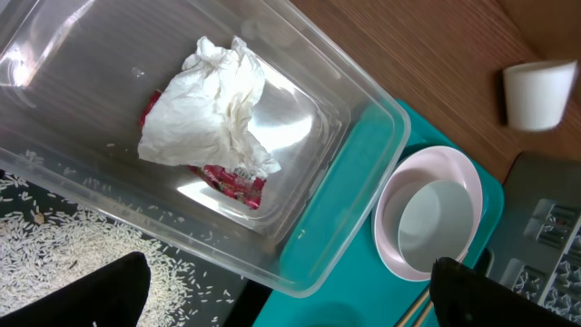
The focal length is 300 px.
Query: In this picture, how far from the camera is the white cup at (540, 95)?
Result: ~15.4 in.
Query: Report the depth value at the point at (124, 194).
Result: ~10.9 in.
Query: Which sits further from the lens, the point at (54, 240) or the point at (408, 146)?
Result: The point at (408, 146).
